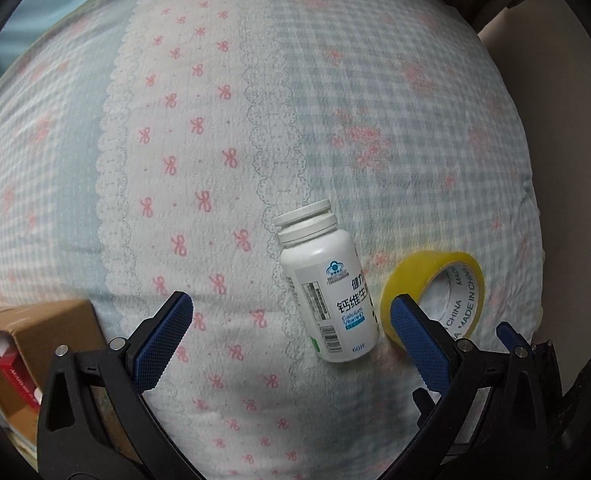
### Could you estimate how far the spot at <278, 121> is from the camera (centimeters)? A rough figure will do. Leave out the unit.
18

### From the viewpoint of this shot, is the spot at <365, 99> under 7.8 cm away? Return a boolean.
false

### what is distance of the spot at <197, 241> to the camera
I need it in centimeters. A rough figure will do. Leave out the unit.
16

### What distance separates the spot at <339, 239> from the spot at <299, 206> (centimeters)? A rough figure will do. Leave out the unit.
4

